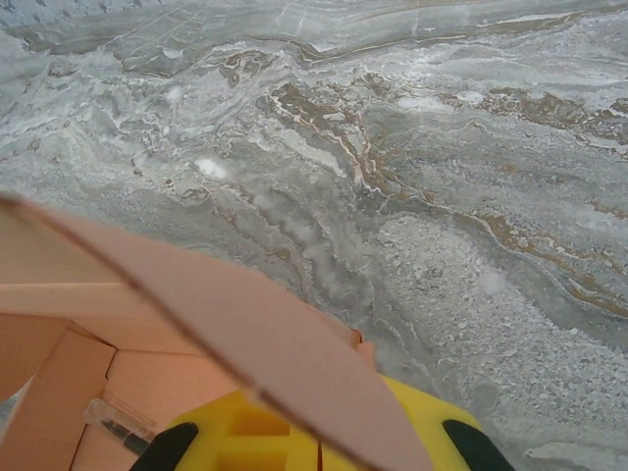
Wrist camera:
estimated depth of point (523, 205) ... 20.7 centimeters
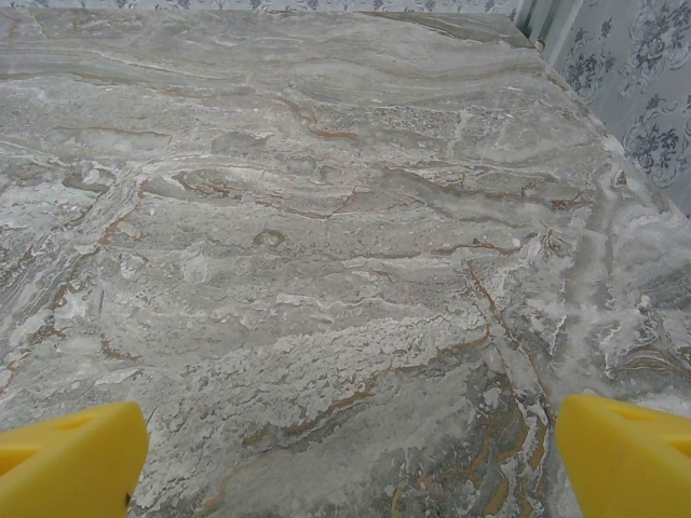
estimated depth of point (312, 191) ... 22.7 centimeters
